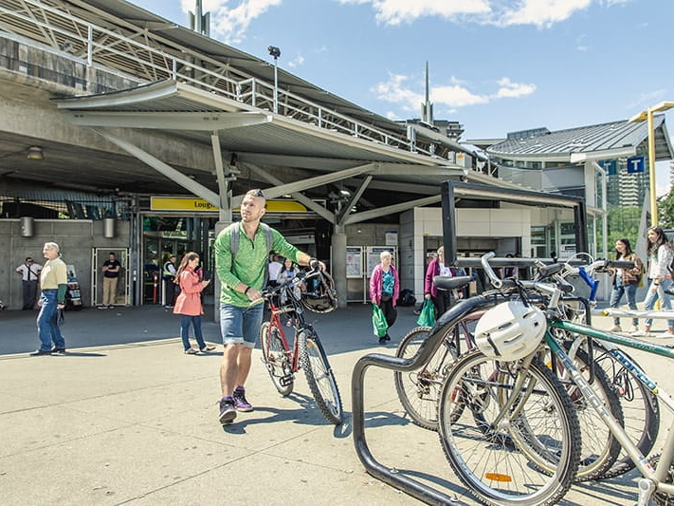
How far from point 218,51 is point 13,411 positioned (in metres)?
13.9

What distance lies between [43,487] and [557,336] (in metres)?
2.96

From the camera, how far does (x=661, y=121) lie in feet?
98.1

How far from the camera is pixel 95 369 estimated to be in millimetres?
6888

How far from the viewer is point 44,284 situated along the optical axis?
8210 millimetres

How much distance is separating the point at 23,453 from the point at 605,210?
76.2ft

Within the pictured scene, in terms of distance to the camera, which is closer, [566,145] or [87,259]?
[87,259]

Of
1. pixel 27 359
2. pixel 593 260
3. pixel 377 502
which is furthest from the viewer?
pixel 27 359

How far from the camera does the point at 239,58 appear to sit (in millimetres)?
16657

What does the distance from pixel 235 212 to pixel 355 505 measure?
14.6m

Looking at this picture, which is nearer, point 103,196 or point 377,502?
point 377,502

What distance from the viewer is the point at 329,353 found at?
8.02 m

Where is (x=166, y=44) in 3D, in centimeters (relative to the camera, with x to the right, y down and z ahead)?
(-517, -632, 1622)

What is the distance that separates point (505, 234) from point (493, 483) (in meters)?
18.0

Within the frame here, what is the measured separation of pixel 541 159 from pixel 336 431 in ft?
78.4

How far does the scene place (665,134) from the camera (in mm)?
33311

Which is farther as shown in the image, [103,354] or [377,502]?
[103,354]

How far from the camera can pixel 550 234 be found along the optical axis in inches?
900

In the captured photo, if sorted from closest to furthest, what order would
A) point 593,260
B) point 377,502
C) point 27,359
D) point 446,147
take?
1. point 377,502
2. point 593,260
3. point 27,359
4. point 446,147

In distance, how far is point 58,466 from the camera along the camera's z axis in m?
3.37

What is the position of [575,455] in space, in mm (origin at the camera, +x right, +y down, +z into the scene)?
(1049, 886, 2322)

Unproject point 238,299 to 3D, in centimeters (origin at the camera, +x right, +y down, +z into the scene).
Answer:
(-82, 39, 444)

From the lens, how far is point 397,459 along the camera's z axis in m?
3.43
